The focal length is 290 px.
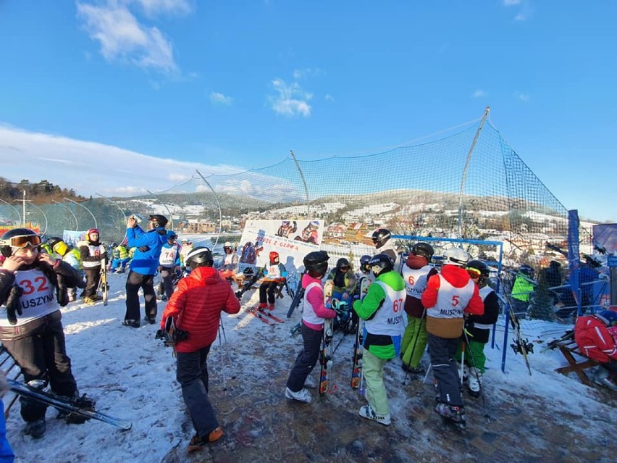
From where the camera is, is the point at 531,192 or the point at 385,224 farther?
the point at 385,224

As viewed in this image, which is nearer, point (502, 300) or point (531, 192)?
point (502, 300)

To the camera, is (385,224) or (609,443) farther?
(385,224)

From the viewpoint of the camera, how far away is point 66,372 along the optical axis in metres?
3.24

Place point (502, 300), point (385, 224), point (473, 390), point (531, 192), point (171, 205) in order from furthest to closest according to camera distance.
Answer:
1. point (171, 205)
2. point (385, 224)
3. point (531, 192)
4. point (502, 300)
5. point (473, 390)

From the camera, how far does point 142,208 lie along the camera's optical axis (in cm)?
1434

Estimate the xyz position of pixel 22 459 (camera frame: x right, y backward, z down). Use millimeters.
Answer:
(-2738, -2740, 2174)

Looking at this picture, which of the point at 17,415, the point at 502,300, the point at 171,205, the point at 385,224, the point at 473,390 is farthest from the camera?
the point at 171,205

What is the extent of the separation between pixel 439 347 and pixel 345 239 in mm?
5439

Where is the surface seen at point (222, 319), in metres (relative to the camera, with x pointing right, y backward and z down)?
(-2.08, -6.95, 2.12)

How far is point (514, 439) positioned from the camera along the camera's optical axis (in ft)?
11.2

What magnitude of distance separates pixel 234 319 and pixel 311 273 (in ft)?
13.3

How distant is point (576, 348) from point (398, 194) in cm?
503

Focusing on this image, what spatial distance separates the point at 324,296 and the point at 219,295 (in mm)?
1331

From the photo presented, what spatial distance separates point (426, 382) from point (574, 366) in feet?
8.39

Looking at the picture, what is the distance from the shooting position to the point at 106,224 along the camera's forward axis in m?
15.9

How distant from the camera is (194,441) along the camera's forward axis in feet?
9.78

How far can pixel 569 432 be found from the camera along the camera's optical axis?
357 cm

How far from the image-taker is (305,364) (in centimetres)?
371

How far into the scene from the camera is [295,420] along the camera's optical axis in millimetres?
3523

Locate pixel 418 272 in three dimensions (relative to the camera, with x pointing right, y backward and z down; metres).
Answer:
(1.80, -4.71, 0.67)

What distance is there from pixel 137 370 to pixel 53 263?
222cm

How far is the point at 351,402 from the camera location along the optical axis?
3.94m
